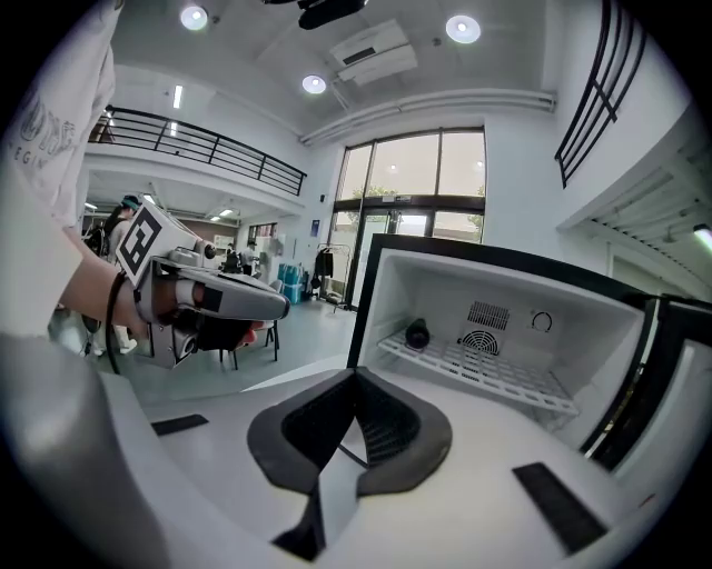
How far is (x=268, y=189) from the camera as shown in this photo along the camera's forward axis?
3625 millimetres

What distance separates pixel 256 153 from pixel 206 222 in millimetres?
2888

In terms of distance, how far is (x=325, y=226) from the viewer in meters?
4.091

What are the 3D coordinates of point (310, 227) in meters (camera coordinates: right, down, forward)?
(-1.195, -1.495, 4.227)

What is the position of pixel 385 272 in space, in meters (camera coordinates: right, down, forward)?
(0.043, -0.016, 0.246)

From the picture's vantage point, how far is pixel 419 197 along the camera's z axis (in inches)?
117.86

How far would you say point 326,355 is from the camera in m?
1.988

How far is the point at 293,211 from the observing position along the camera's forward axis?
4.364m

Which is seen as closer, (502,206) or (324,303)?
(502,206)

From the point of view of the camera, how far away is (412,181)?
10.051 ft

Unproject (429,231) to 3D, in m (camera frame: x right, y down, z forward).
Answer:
(1.398, -0.991, 2.964)

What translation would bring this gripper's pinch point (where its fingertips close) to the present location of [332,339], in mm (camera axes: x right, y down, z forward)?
(-357, 788, 2338)

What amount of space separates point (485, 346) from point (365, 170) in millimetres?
4464

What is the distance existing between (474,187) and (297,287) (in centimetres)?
411.3

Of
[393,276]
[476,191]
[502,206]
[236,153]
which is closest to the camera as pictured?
[393,276]

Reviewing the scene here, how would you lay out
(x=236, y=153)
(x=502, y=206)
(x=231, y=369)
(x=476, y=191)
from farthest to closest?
1. (x=236, y=153)
2. (x=476, y=191)
3. (x=502, y=206)
4. (x=231, y=369)

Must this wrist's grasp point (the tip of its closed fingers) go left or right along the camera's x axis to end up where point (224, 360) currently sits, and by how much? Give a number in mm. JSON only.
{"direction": "left", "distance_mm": 1350}

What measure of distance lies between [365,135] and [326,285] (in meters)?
4.024

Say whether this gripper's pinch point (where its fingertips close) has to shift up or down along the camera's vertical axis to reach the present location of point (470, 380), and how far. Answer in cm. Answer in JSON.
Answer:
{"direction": "down", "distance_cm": 8.6}

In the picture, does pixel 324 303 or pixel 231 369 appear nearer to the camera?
pixel 231 369

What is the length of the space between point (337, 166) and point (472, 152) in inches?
124.54

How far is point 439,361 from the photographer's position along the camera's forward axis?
0.243 m

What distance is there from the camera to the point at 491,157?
200.5cm

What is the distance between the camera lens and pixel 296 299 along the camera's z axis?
12.151 ft

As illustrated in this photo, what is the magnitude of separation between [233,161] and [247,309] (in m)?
4.756

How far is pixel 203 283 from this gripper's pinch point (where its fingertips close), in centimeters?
12.9
